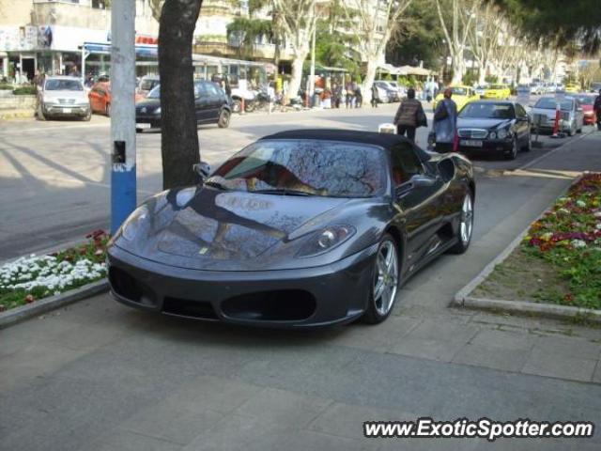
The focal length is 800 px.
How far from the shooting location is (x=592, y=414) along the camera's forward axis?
4414 mm

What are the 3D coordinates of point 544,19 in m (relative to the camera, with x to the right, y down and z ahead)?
(4.92, -4.16, 16.16)

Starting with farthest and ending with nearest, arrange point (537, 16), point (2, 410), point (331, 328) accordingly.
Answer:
point (537, 16)
point (331, 328)
point (2, 410)

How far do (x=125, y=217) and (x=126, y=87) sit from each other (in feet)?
4.24

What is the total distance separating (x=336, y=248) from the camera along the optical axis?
5.48 meters

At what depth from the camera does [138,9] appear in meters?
49.1

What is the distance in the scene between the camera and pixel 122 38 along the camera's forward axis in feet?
25.4

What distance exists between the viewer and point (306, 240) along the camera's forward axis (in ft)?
18.1

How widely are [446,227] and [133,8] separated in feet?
12.2

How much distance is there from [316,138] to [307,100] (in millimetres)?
42566

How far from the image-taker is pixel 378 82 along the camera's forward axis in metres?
64.8

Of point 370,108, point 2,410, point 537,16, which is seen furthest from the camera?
point 370,108

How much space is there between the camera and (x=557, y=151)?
23.1 m

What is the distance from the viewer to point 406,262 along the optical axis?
6.54 m

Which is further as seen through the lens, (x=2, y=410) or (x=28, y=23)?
(x=28, y=23)

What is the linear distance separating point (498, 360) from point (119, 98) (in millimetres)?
4459

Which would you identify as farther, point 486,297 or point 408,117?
point 408,117

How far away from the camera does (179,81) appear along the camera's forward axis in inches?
338

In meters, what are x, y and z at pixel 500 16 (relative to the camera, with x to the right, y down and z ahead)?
(5.06, -5.27, 20.20)

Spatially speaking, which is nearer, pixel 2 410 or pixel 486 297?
pixel 2 410

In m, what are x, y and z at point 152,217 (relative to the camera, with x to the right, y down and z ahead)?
(-1.13, -0.06, 6.11)

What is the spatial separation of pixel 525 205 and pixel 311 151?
6575 mm

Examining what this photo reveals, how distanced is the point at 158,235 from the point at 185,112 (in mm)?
3192
